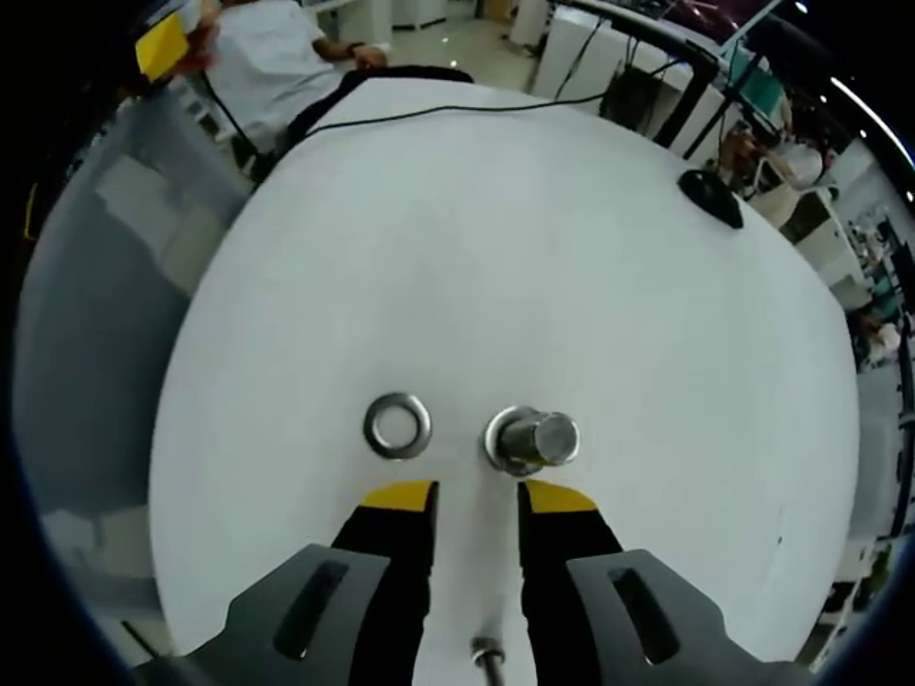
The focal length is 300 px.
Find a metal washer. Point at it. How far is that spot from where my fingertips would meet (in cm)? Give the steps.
Where the fingertips would meet: pixel (476, 487), depth ≈ 12.5 cm
Metal washer: pixel (405, 400), depth ≈ 15.5 cm
Forward = object depth - fingertip depth = 15.5 - 12.5 = 3.0 cm
Right of the fingertips ≈ -3.7 cm
Down from the fingertips ≈ -3.5 cm
Distance = √(forward² + right² + down²) = √(3.0² + (-3.7)² + (-3.5)²) = 5.9 cm
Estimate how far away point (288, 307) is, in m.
0.166
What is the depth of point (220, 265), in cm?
17.2
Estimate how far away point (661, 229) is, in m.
0.218
